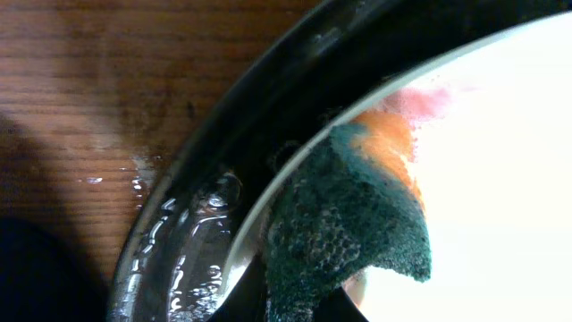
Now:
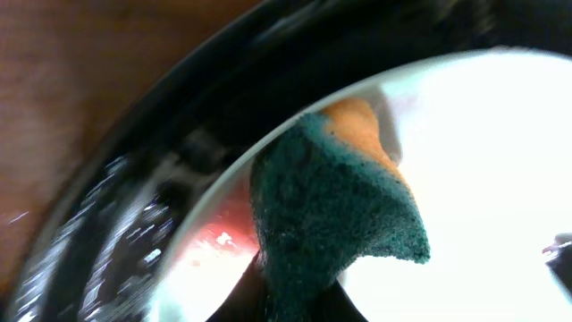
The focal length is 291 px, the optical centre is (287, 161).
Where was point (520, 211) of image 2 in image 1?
out of view
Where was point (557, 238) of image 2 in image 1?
out of view
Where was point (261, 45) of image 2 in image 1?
moved
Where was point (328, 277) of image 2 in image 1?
on the gripper
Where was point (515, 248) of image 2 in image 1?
out of view
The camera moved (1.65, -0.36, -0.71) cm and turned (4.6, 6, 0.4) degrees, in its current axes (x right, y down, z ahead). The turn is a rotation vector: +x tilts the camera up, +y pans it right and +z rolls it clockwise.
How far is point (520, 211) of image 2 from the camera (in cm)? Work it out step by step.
Match in image 1: out of view, so can't triangulate
Depth by eye ≈ 12.0 cm
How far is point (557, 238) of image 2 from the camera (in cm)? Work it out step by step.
Match in image 1: out of view, so can't triangulate
Depth by eye ≈ 13.0 cm
